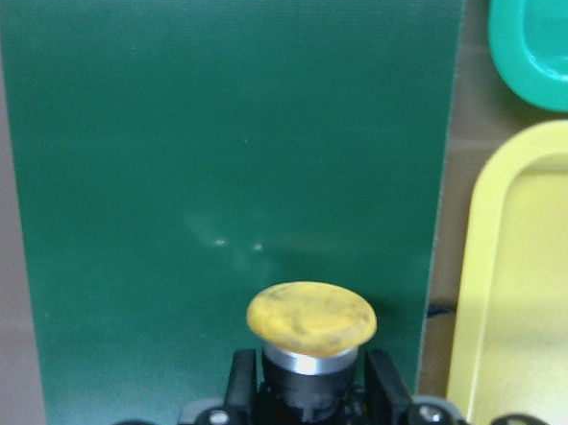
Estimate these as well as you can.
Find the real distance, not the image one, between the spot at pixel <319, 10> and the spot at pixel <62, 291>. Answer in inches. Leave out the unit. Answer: 5.3
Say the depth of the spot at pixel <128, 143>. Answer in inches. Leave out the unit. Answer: 6.0
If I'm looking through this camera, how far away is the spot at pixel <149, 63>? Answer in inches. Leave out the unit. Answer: 5.7
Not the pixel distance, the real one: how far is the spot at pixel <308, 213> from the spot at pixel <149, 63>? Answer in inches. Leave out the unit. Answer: 2.9
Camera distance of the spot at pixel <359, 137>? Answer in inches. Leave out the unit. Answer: 6.0
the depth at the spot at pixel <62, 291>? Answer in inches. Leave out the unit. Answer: 6.4
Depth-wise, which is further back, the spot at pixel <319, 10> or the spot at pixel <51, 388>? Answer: spot at pixel <51, 388>
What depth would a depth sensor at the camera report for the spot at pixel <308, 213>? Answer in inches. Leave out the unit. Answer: 6.2
